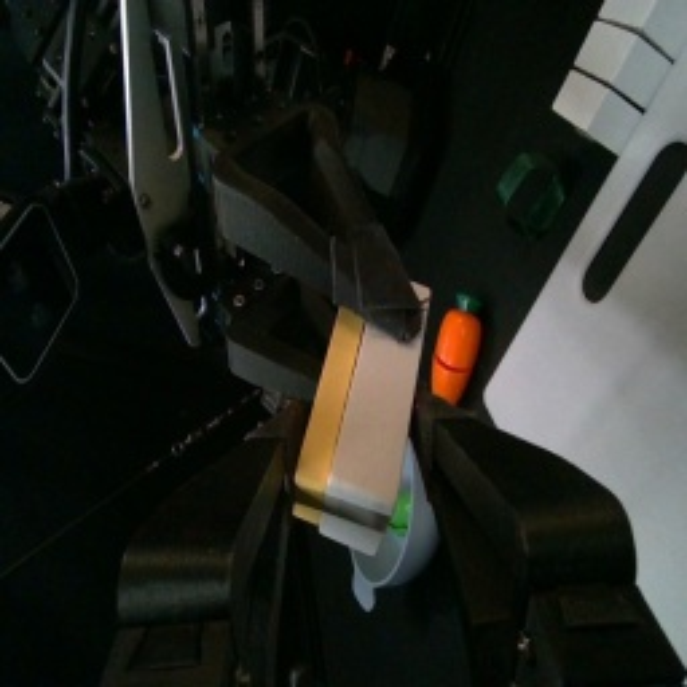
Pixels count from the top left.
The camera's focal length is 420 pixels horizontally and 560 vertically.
Query: Tell me if pixel (564,567) is nearer to the camera than 30mm.
Result: no
Query: Tell me if pixel (210,564) is nearer to the camera than 50mm.
Result: no
Query: Tell me if pixel (605,554) is nearer to the camera than 150mm.
Result: yes
Query: Tell me if pixel (546,597) is nearer to the camera than 95mm.
Result: yes
Query: Tell me if pixel (564,524) is nearer to the camera than 31mm.
Result: no
